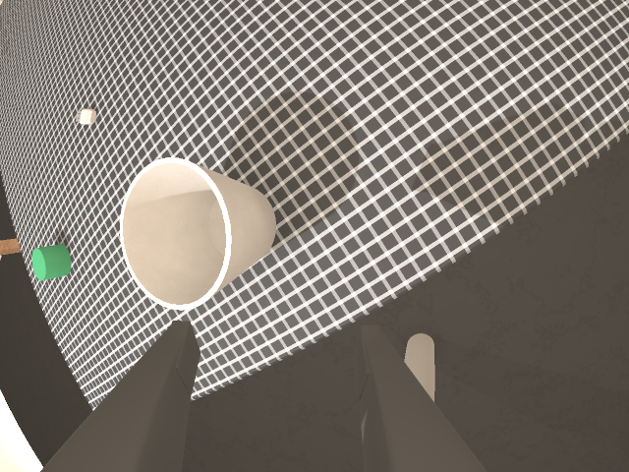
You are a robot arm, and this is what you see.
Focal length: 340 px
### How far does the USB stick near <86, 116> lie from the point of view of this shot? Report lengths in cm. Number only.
29

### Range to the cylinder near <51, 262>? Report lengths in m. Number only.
0.30

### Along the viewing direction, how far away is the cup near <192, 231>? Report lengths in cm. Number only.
24

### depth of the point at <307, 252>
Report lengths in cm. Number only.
23

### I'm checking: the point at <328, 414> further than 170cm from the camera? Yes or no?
No.

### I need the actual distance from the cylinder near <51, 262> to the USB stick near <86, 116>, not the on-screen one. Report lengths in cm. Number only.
17

